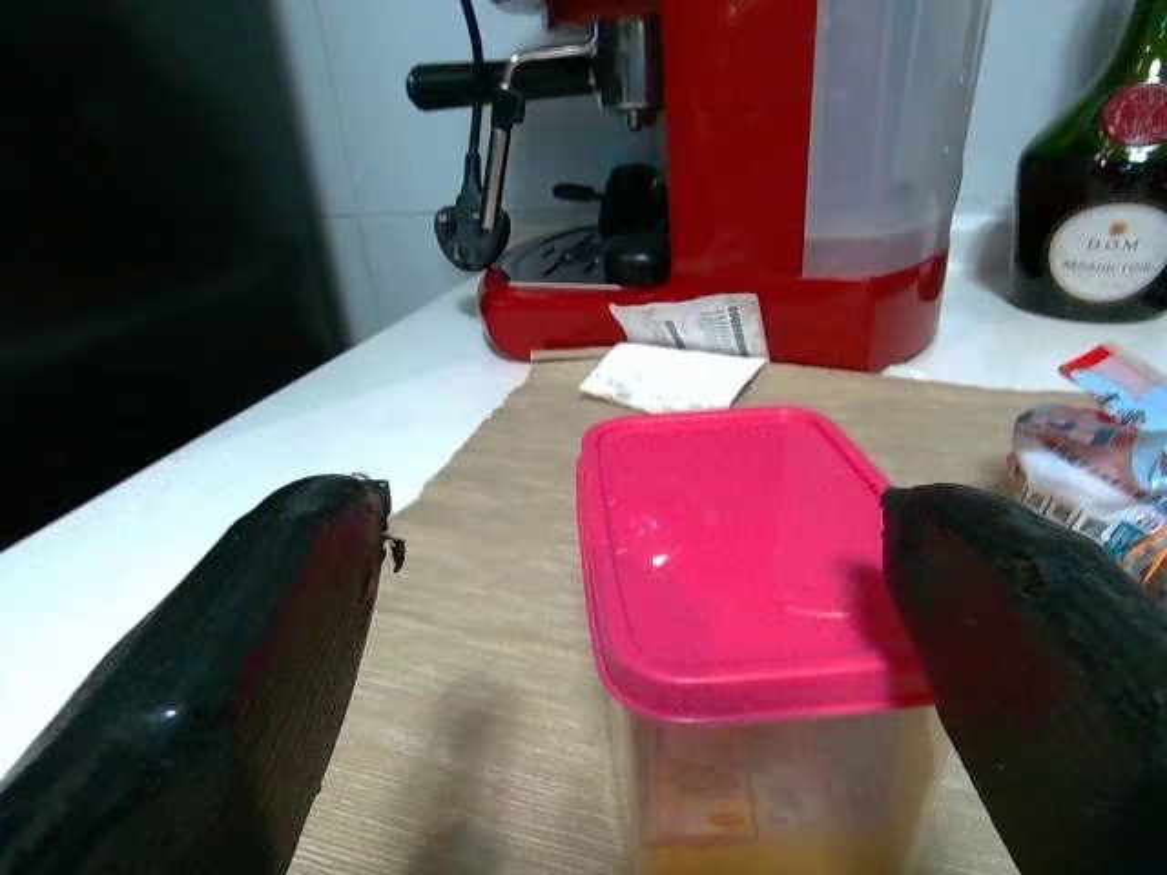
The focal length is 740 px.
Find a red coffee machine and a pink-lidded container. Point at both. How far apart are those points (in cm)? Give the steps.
Red coffee machine: pixel (784, 236), depth ≈ 34.6 cm
Pink-lidded container: pixel (779, 746), depth ≈ 11.5 cm
Gap across the image ≈ 15.6 cm
Depth gap = 34.6 − 11.5 = 23.1 cm
Distance = √(gap across the image² + depth gap²) = √(15.6² + 23.1²) = 27.9 cm
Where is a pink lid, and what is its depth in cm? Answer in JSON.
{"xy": [732, 545], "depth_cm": 13.3}
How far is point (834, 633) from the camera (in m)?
0.110
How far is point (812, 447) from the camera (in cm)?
16.3
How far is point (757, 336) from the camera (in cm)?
36.1
